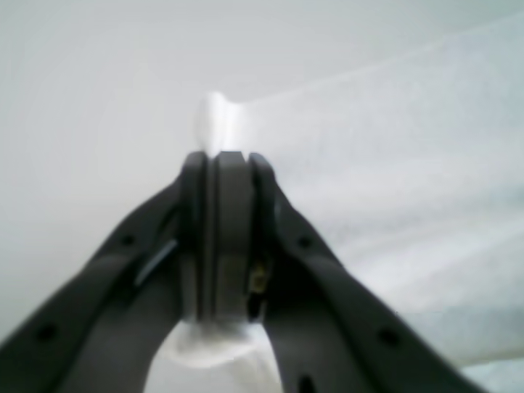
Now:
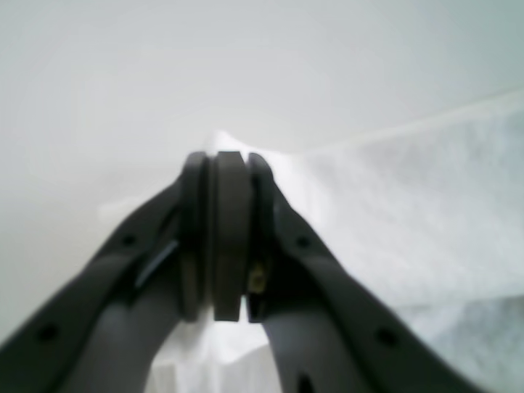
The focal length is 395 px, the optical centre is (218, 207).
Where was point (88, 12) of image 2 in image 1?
out of view
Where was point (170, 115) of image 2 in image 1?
out of view
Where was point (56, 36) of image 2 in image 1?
out of view
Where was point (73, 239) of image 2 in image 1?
[209, 78]
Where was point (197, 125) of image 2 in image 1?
out of view
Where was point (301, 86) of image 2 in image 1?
out of view
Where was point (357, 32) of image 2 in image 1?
out of view
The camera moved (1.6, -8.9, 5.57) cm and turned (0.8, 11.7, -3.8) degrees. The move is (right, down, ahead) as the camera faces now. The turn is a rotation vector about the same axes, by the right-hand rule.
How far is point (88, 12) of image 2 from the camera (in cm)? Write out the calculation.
Same point in image 1: out of view, so can't triangulate
Estimated depth ≈ 18.6 cm
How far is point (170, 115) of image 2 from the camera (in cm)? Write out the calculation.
Same point in image 1: out of view, so can't triangulate
Estimated depth ≈ 17.1 cm
